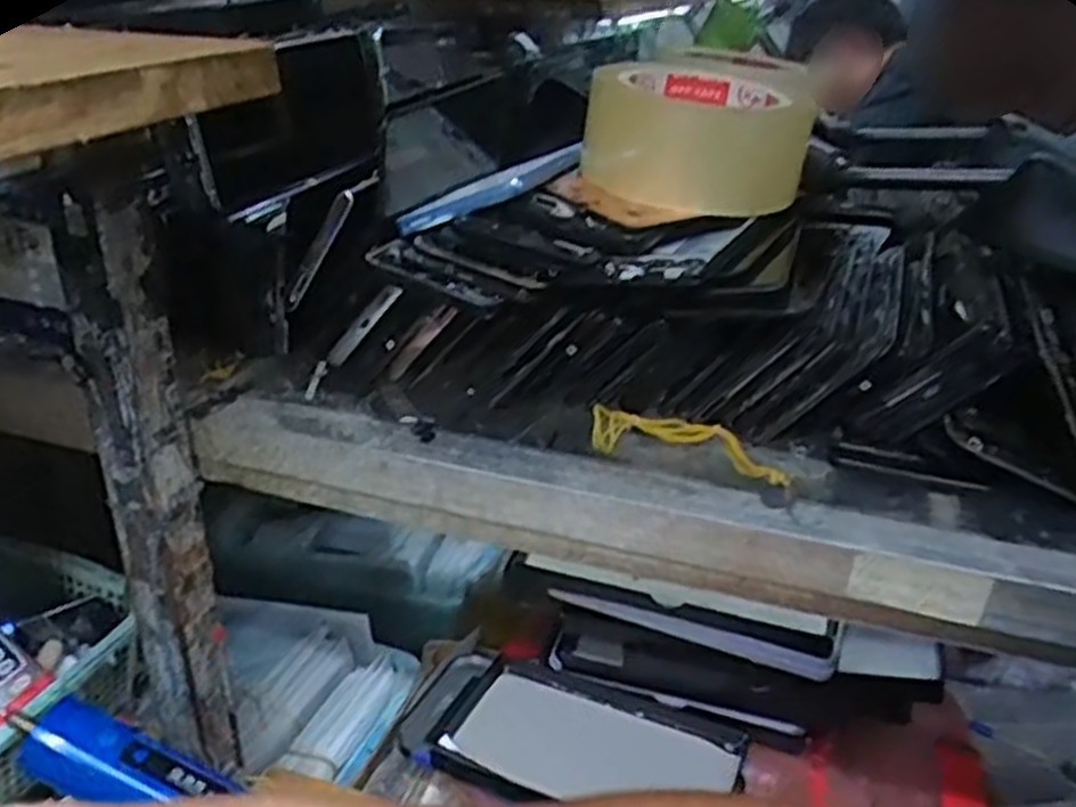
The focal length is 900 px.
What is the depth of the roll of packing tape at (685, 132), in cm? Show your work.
Edges: (584, 129), (813, 129)
True size ≈ 11.7 cm
Size in pixels = 813 − 584 = 229 px
Distance = focal length × true size / size in pixels = 900 × 11.7 / 229 = 46.0 cm
